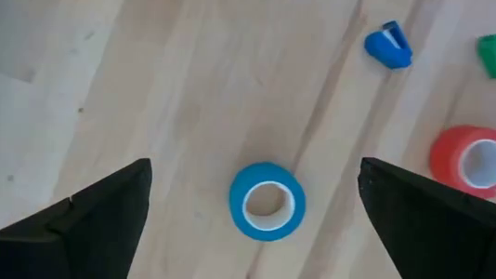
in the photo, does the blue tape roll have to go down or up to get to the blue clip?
up
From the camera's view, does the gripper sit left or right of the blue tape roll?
left
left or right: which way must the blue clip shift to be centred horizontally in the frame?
left
